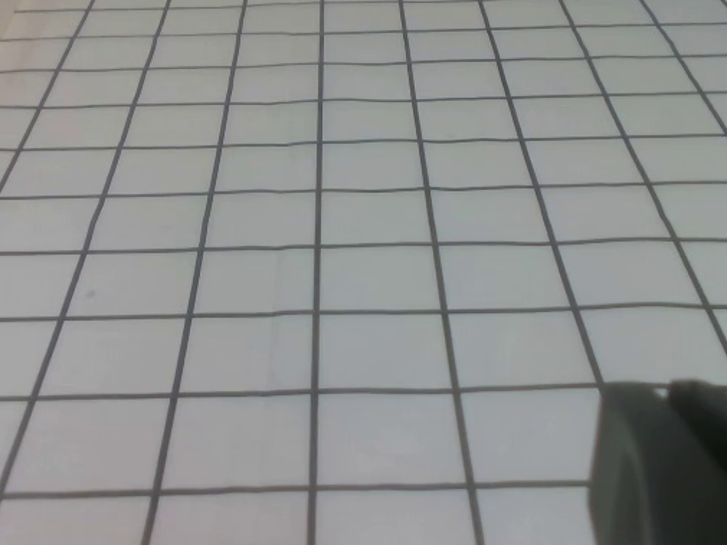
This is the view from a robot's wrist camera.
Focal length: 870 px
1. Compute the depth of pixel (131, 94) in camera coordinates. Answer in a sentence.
Seen from the camera, pixel (131, 94) lies at a depth of 45.0 cm.
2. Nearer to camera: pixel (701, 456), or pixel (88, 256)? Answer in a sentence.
Comparing how far pixel (701, 456) and pixel (88, 256) are from the camera, the nearer is pixel (701, 456).
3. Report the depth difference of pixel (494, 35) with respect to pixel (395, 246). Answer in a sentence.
The extra depth of pixel (494, 35) over pixel (395, 246) is 14.2 cm.
